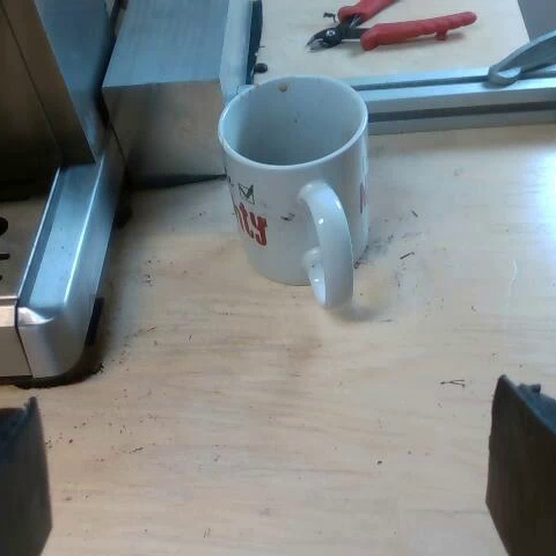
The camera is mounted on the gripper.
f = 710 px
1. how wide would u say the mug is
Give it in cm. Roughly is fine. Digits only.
8
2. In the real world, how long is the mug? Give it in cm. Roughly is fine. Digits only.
13
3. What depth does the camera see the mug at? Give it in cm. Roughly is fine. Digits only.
40
